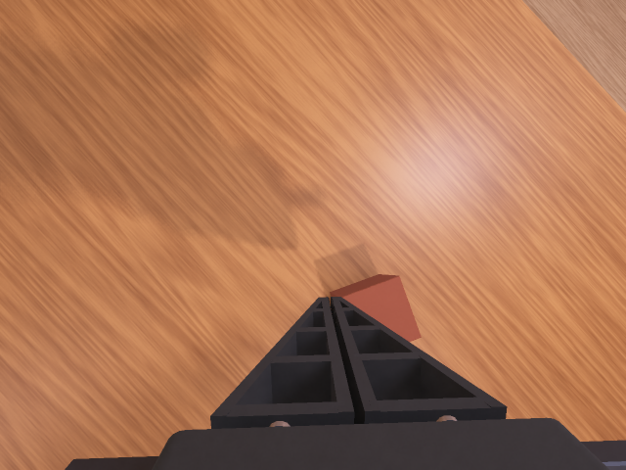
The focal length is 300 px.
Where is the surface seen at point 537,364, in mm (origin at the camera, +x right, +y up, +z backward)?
(175, -101, -234)

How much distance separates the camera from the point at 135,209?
21.2 cm

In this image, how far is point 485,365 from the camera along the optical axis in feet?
0.75

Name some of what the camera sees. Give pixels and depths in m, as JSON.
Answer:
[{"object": "block", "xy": [382, 303], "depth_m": 0.185}]

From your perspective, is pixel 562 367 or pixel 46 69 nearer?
pixel 46 69

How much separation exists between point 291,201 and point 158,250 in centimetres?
10.1

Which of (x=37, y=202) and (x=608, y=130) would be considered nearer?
(x=37, y=202)

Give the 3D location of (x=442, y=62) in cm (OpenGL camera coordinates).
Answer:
(10.9, 14.6, -25.3)

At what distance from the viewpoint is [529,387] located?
231 millimetres

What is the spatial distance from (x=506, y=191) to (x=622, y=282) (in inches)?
4.90

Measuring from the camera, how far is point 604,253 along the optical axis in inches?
9.88

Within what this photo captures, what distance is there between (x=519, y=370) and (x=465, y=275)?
0.274 feet

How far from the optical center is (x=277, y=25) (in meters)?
0.24

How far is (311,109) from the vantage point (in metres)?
0.23

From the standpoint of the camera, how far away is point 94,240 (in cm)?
20.7

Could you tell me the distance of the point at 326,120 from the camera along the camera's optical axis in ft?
0.77

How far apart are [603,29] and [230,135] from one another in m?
2.04

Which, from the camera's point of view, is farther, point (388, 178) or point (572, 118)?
point (572, 118)
